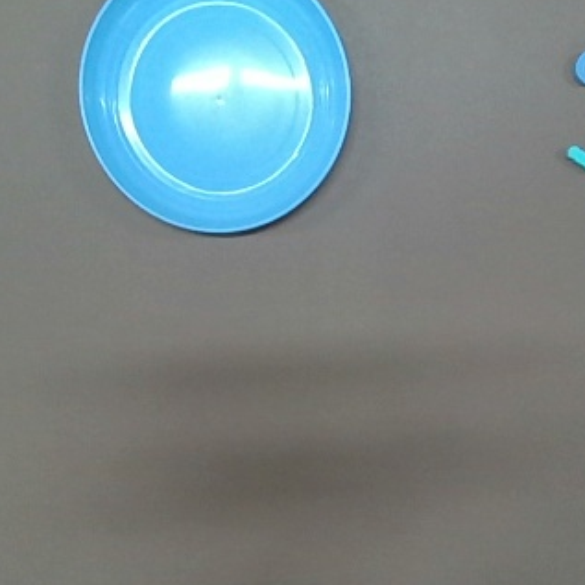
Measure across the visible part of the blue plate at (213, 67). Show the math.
Physical size ≈ 19.7 cm
Edges: (80, 91), (349, 91)
Size in the image = 349 - 80 = 269 px
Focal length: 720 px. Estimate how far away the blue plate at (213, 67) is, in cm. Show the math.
Distance from the camera = focal length × physical size / size in the image = 720 × 19.7 / 269 = 52.7 cm
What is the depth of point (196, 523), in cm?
61.3
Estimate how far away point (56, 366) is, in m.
0.58
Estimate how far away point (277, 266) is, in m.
0.57
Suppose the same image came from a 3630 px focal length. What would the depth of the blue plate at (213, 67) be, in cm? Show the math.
Distance from the camera = focal length × physical size / size in the image = 3630 × 19.7 / 269 = 265.8 cm
